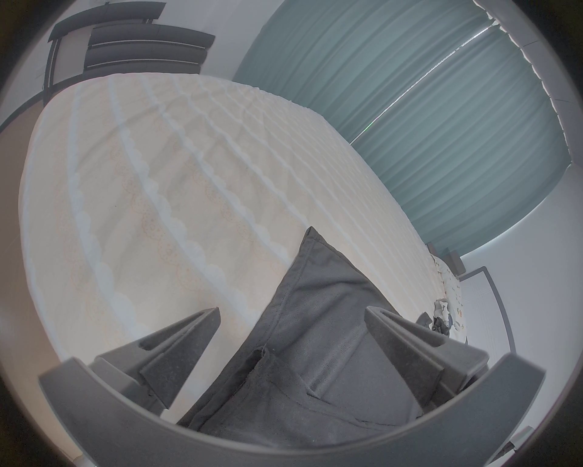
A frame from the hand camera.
Relative to the camera, pixel <417, 220> sits at a depth of 134 centimetres.
The depth at pixel <267, 266> is 17 centimetres.
From the camera, pixel <321, 257> is more distant than pixel <196, 280> by 10 centimetres.
Out of pixel <265, 227> and pixel <185, 298>, closest to the camera is pixel <185, 298>.
In this image, the depth of pixel <281, 284> is roughly 17 centimetres.
